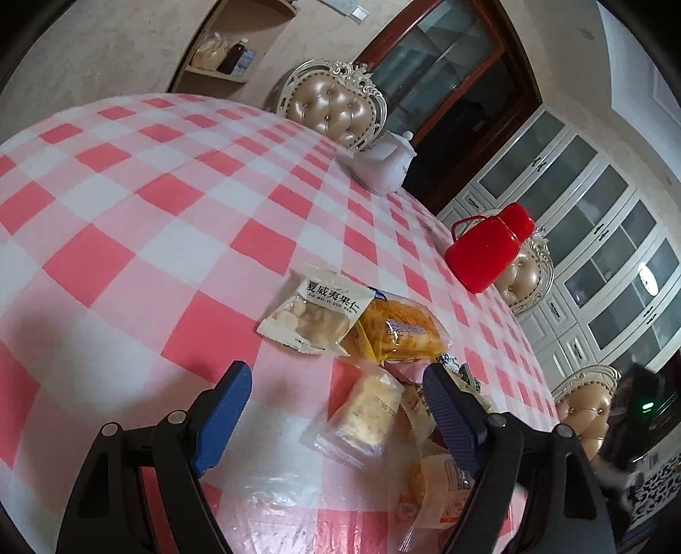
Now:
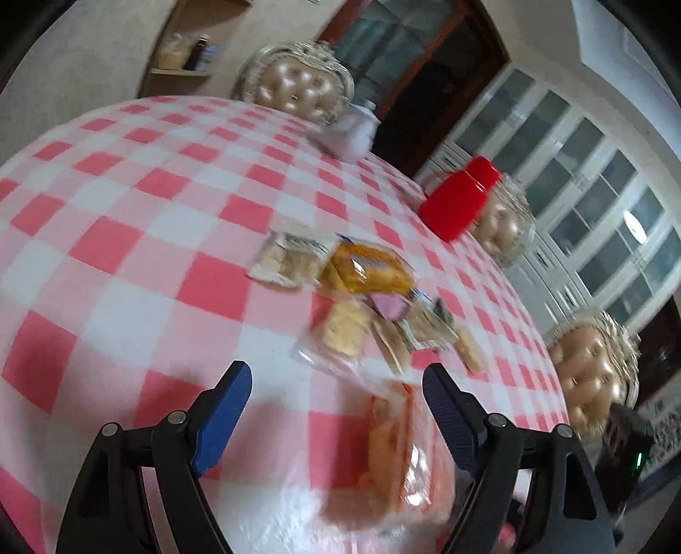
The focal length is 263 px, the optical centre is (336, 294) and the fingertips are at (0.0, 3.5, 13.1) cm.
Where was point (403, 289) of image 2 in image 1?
[434, 355]
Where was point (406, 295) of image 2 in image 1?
[436, 361]
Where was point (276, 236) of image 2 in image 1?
[296, 281]
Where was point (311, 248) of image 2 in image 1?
[339, 304]
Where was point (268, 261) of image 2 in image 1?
[285, 315]
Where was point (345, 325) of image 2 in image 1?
[372, 407]
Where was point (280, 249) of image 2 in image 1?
[301, 300]
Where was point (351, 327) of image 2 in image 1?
[378, 410]
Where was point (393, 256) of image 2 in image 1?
[426, 314]
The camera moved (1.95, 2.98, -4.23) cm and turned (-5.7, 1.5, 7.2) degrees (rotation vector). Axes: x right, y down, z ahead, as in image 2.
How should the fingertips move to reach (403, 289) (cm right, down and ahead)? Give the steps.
In image 1: (434, 355)
Lens distortion: too large to triangulate
Estimated depth ≈ 29.0 cm
Right of the camera ≈ 7.6 cm
Down from the camera ≈ -0.6 cm
From the fingertips = (right, down, depth) − fingertips = (7.6, -0.6, 29.0) − (0.0, 3.5, 13.1) = (7.6, -4.1, 15.9) cm
Would the fingertips close on that exact spot? no
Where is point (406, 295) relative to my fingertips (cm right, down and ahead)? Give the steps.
In image 1: (436, 361)
Lens distortion: too large to triangulate
Estimated depth ≈ 30.1 cm
Right of the camera ≈ 8.3 cm
Down from the camera ≈ 0.1 cm
From the fingertips = (right, down, depth) − fingertips = (8.3, 0.1, 30.1) − (0.0, 3.5, 13.1) = (8.3, -3.4, 17.0) cm
Would the fingertips close on that exact spot? no
